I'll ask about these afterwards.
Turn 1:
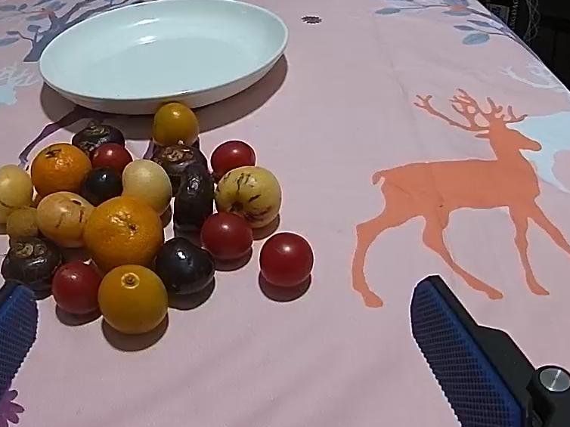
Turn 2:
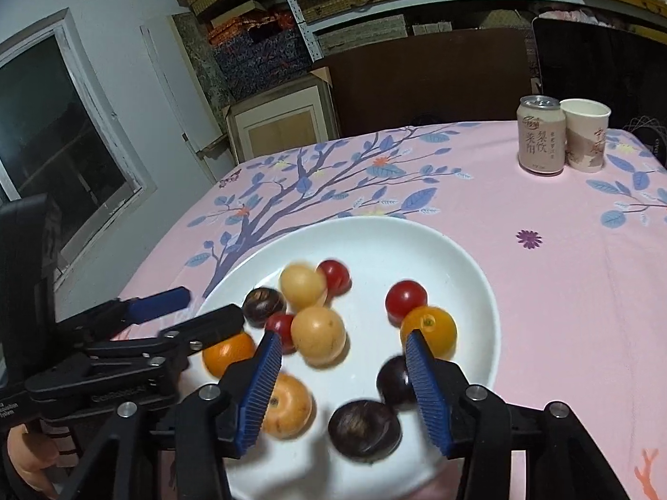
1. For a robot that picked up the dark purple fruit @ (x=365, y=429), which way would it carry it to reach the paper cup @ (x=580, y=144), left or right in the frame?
right
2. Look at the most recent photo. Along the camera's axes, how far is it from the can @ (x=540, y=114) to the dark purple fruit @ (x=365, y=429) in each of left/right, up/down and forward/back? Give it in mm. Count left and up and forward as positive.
(212, -263, -105)
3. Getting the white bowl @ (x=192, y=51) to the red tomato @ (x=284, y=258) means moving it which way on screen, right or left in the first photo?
right
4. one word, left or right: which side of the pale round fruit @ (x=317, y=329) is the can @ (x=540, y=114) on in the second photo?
right
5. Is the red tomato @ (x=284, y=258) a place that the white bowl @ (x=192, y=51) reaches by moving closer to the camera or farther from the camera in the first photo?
closer
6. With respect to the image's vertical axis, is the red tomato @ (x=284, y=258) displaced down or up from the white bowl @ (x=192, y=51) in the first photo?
down
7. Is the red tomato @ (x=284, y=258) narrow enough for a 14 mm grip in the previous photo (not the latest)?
no
